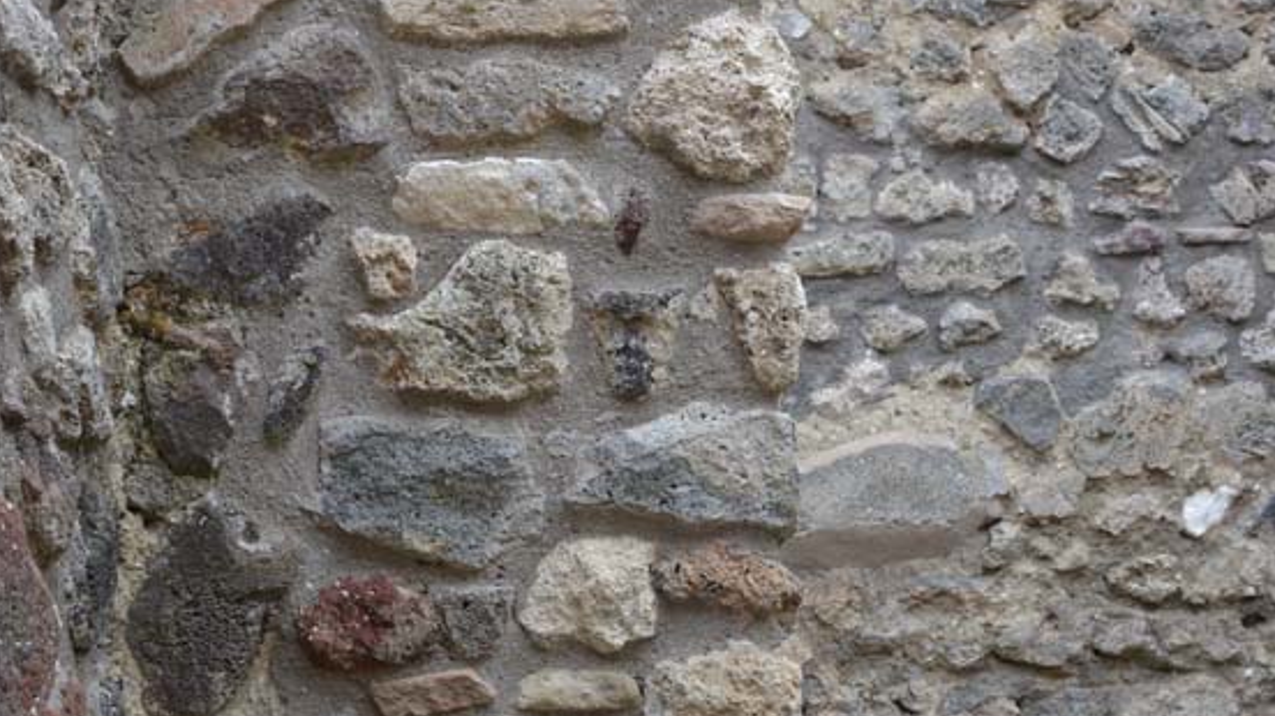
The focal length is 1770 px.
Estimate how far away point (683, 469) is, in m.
1.496
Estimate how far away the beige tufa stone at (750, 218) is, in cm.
146.5
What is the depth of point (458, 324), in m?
1.480
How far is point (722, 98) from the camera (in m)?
1.425
